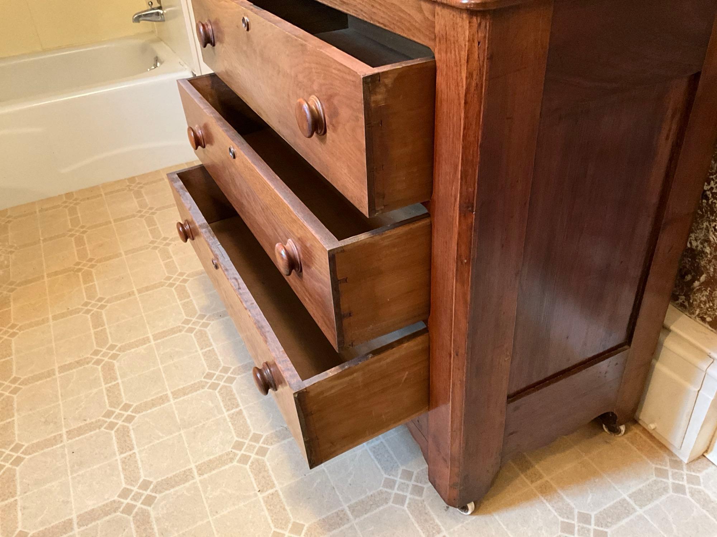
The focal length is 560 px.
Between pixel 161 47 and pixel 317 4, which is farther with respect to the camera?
pixel 161 47

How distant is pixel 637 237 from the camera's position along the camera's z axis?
759 millimetres

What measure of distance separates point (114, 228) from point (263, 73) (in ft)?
3.49

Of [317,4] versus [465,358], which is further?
[317,4]

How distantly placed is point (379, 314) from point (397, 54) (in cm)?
42

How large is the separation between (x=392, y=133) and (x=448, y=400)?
374mm

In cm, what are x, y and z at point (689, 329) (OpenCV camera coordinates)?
(52, 10, 88)

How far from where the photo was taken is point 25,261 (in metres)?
1.52

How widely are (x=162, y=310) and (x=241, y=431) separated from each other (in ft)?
1.42

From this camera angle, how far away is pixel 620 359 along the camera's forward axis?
88 cm

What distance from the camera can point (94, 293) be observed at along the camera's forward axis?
4.58 ft

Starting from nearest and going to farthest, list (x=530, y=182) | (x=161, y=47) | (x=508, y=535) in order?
(x=530, y=182) → (x=508, y=535) → (x=161, y=47)

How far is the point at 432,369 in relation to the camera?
76 centimetres

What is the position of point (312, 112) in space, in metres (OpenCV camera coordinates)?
(-0.05, -0.17, 0.62)

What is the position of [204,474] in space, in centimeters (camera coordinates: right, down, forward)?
(-27, 36, 96)

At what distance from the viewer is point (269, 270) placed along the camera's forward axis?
1.10 metres

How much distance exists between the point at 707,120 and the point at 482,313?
1.22 ft

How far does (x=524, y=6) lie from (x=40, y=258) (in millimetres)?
1478

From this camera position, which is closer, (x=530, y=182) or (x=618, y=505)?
(x=530, y=182)

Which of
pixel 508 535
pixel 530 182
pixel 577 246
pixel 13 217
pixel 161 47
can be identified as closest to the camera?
pixel 530 182

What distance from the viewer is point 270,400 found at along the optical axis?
3.57 ft

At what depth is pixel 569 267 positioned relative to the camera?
0.72 meters

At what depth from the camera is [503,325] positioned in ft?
2.27
